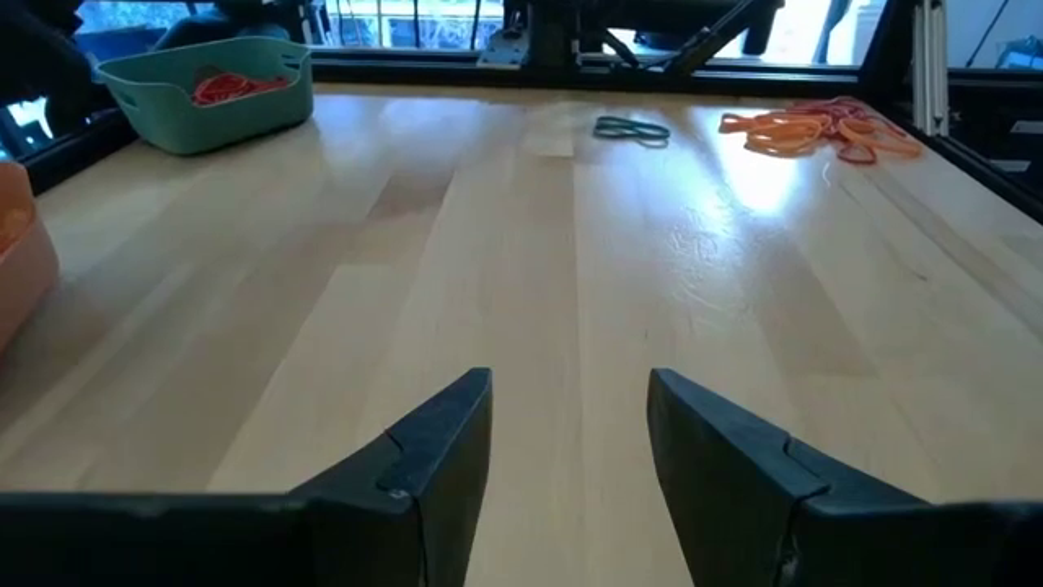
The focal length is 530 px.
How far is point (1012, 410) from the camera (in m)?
0.23
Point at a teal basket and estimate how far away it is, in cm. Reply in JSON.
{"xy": [251, 119], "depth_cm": 43.7}
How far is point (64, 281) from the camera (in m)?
0.29
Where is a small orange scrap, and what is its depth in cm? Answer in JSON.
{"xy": [787, 131], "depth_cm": 47.6}
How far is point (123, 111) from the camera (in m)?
0.44
